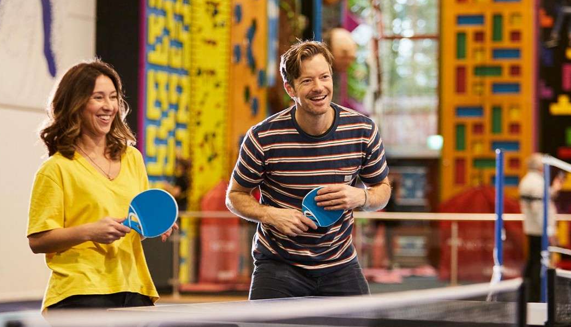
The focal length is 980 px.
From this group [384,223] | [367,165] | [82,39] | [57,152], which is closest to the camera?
[57,152]

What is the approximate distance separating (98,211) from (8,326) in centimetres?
162

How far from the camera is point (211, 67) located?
12.6 metres

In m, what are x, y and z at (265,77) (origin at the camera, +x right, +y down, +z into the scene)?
(-0.28, -1.23, 13.94)

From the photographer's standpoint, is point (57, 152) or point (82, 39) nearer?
point (57, 152)

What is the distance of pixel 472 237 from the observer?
11861 mm

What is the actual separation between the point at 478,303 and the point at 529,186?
24.8 ft

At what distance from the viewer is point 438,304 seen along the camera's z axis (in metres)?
3.14

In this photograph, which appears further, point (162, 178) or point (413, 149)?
point (413, 149)

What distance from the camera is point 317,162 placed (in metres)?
3.89

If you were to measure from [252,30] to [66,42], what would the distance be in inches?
129

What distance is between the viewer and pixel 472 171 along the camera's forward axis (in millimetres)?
15308

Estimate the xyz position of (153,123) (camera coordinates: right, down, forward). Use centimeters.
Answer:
(-156, -48, 1156)

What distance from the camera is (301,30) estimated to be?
1460 cm

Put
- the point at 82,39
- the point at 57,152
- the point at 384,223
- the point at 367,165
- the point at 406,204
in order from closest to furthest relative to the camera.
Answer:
the point at 57,152, the point at 367,165, the point at 82,39, the point at 384,223, the point at 406,204

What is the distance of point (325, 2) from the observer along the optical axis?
15.8m

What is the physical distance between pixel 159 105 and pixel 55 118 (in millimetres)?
8282

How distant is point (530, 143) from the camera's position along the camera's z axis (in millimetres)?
15117

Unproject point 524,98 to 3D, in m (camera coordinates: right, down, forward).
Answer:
(3.73, -1.01, 15.17)

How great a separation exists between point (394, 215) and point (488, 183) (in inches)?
142

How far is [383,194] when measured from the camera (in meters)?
4.02

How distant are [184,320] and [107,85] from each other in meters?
1.21

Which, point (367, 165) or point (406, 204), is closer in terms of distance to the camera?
point (367, 165)
